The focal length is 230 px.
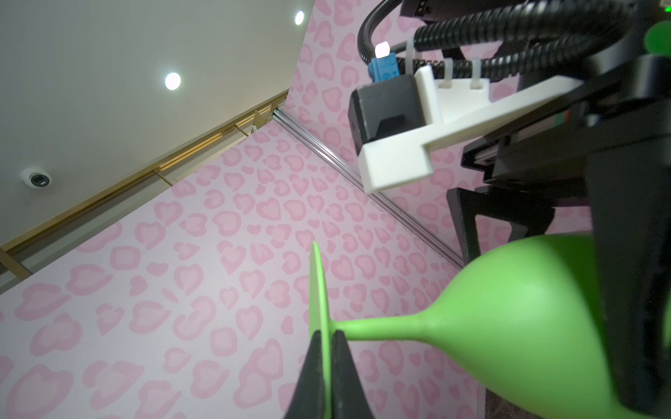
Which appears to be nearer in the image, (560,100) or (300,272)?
(560,100)

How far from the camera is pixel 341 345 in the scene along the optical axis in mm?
83

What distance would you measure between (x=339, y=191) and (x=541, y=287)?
733 mm

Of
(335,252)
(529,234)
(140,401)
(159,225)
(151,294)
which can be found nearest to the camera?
(529,234)

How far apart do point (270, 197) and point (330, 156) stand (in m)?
0.270

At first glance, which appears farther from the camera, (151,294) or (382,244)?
(382,244)

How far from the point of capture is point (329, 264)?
0.660 m

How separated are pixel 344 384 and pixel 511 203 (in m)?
0.172

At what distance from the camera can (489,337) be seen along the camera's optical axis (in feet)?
0.297

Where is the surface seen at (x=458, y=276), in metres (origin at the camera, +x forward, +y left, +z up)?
(0.113, -0.064, -0.030)

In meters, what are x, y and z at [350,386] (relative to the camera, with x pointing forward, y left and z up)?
(0.065, -0.007, -0.046)

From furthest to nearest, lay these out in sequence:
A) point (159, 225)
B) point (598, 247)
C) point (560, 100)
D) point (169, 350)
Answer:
point (159, 225)
point (169, 350)
point (560, 100)
point (598, 247)

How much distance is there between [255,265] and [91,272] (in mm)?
312

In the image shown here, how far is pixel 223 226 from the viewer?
606 mm

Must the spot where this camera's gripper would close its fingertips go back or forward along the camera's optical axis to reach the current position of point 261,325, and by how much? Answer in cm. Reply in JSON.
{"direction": "forward", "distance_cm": 42.9}

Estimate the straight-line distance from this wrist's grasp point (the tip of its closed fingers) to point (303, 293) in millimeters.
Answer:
523

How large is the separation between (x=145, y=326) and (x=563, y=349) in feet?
1.927

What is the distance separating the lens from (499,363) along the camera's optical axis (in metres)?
0.089

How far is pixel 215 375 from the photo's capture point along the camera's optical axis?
0.450 meters

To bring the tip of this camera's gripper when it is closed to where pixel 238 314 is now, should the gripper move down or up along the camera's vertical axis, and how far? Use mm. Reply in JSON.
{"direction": "down", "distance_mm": 165}

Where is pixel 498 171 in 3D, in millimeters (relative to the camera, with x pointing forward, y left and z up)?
(134, -98, 20)

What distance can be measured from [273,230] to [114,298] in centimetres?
34.5

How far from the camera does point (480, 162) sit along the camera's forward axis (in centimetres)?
17.1

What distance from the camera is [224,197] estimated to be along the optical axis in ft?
2.125

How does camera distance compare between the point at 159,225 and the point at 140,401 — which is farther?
the point at 159,225

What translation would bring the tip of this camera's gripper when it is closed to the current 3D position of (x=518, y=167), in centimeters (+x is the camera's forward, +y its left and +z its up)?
(2.5, -9.8, 7.1)

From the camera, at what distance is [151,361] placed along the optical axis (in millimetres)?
427
